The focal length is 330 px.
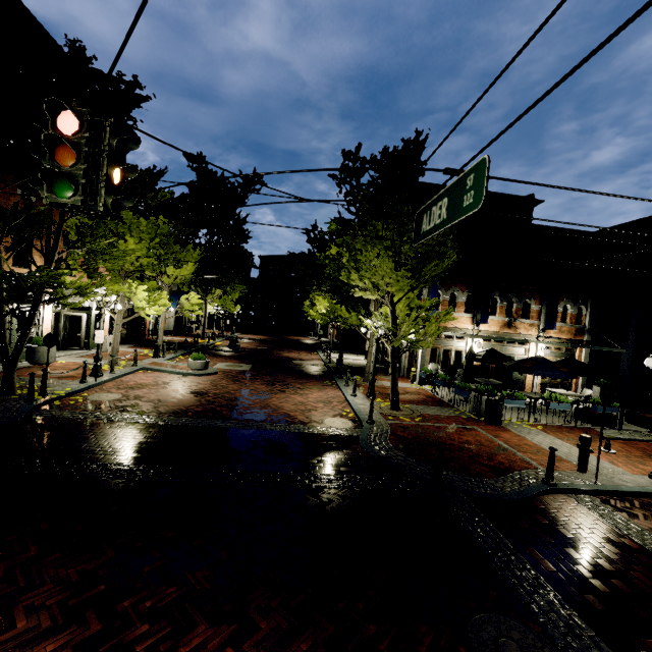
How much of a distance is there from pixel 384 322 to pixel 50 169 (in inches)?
359

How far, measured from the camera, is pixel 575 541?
5.66m

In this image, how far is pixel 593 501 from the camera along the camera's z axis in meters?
7.15

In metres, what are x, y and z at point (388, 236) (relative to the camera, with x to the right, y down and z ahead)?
(2.06, -2.94, 10.73)

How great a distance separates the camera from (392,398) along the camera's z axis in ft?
41.4

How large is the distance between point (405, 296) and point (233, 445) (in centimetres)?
872

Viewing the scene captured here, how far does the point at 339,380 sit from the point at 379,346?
992cm

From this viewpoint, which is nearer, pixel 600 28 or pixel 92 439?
pixel 92 439

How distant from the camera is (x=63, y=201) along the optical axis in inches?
119

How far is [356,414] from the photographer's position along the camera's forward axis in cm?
1188

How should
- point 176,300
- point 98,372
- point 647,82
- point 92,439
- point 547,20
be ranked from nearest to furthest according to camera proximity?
1. point 547,20
2. point 92,439
3. point 98,372
4. point 176,300
5. point 647,82

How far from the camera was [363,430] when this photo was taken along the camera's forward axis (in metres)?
10.0

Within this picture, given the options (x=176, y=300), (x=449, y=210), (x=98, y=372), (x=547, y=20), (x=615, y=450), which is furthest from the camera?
(x=176, y=300)

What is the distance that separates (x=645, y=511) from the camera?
22.8ft

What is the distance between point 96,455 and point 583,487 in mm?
10925

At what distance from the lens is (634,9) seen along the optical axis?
75.2m

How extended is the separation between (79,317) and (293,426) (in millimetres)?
17947

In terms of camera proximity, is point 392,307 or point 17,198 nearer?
point 392,307

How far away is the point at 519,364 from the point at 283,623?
545 inches

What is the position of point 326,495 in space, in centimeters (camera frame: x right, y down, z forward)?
(1, 332, 638)

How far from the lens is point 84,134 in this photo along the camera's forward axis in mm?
3014

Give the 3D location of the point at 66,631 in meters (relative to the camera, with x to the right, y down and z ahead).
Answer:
(-2.67, 3.14, 3.35)

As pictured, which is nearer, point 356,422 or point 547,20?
point 547,20
